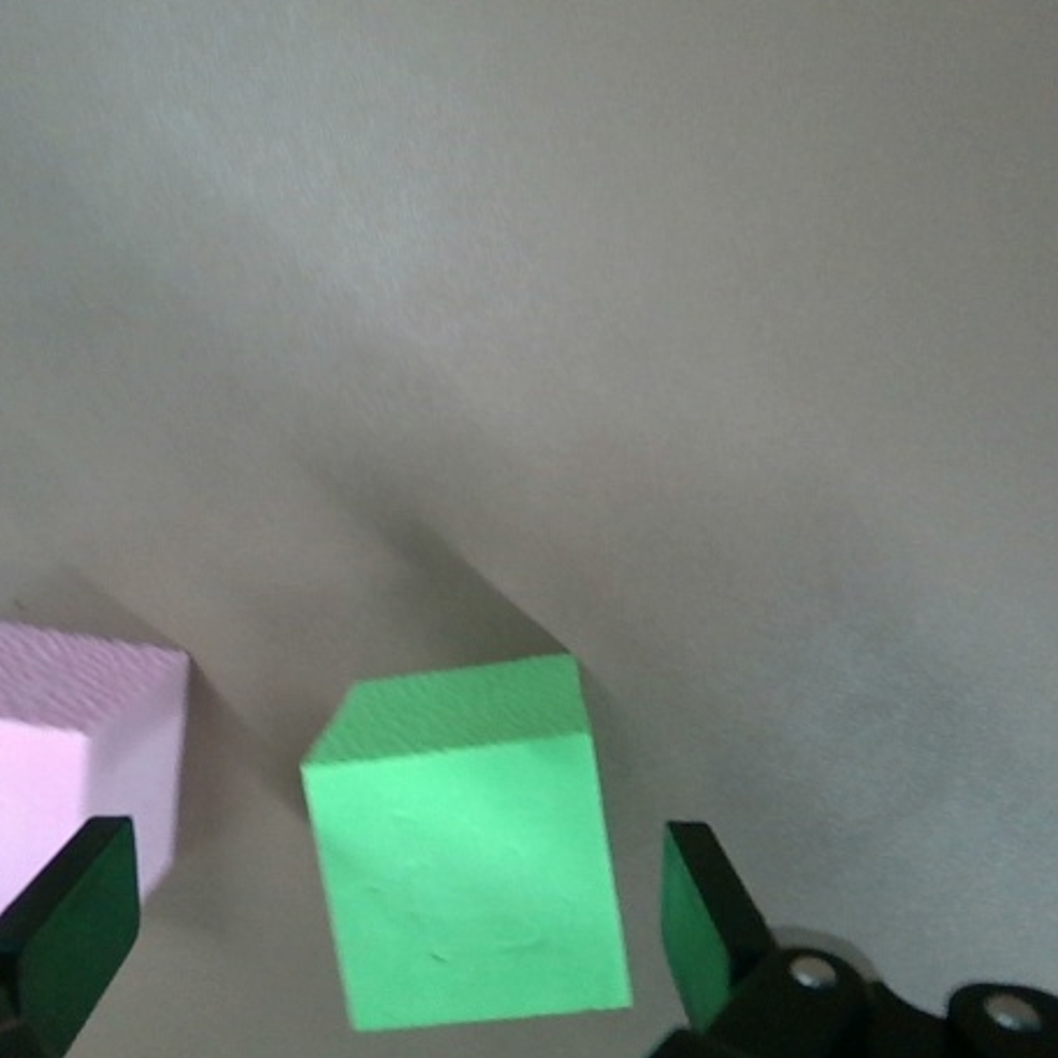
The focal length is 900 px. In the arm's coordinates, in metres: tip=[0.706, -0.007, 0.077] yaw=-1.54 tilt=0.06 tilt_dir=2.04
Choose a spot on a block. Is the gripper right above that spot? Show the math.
Block: pixel (451, 783)
Going straight down, the gripper lands at: (406, 839)
Gap right in the image ≈ 0.010 m
Gap up in the image ≈ 0.015 m
Image right, in the arm's axes = (cos(yaw), sin(yaw)) = (cos(-1.54), sin(-1.54)) = (0.031, -1.000)
Image up, in the arm's axes = (-sin(yaw), cos(yaw)) = (1.000, 0.031)
Move = gap right × image right + gap up × image up = 0.010 × (0.031, -1.000) + 0.015 × (1.000, 0.031) = (0.015, -0.010) m
Target = tip + move = (0.706, -0.007) + (0.015, -0.010) = (0.721, -0.017) m
Distance to move = √(0.015² + (-0.010)²) = 0.018 m
Lined up (within 0.02 m)? 0.018 < 0.02, so yes
